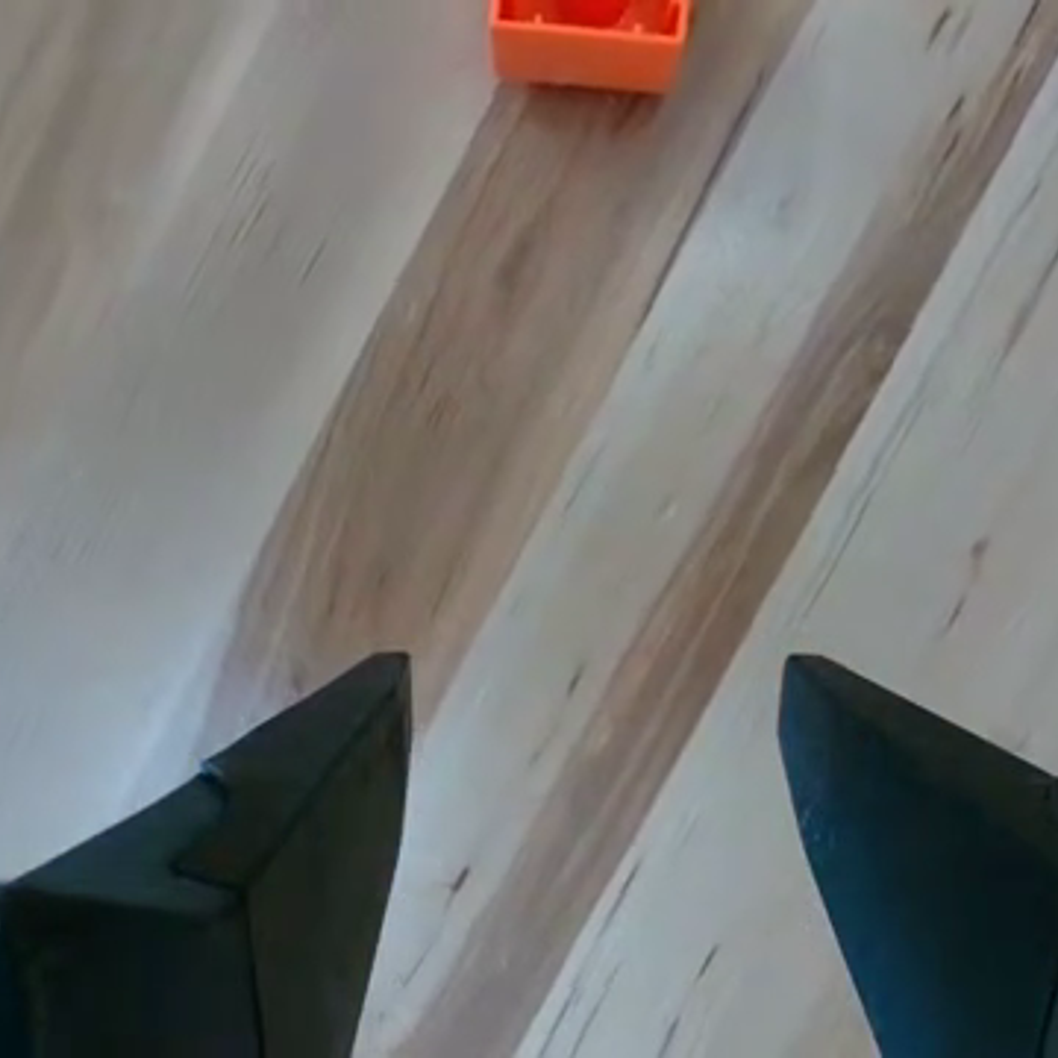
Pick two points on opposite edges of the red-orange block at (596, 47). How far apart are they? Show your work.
Actual span ≈ 3.2 cm
Edge pixels: (492, 47), (683, 47)
Apparent span = 683 - 492 = 191 px
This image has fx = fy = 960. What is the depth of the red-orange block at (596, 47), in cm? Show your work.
Distance = focal length * actual span / apparent span = 960 * 3.2 / 191 = 16.1 cm
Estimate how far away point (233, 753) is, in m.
0.08
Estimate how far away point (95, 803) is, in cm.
18.3
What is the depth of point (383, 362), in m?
0.18
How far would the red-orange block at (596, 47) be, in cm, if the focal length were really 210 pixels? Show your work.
Distance = focal length * actual span / apparent span = 210 * 3.2 / 191 = 3.5 cm
